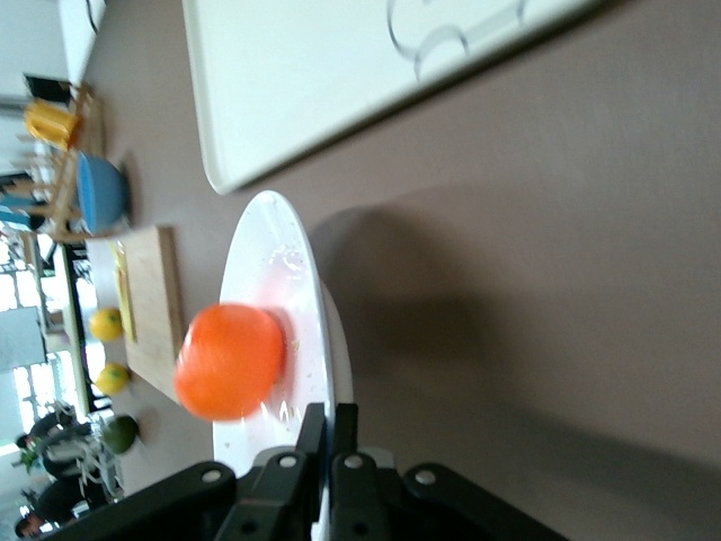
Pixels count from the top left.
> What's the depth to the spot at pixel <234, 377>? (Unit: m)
0.231 m
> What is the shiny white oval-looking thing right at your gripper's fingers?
It's a white plate.
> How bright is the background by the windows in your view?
Very bright and washed out.
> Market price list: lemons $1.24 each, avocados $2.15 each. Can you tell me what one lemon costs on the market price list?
One lemon costs $1.24.
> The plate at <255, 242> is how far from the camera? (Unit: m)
0.258 m
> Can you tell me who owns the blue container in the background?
I can't tell who owns it from what I see.
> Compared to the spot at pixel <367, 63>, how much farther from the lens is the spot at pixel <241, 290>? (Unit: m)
0.040 m
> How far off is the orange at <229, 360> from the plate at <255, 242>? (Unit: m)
0.070 m
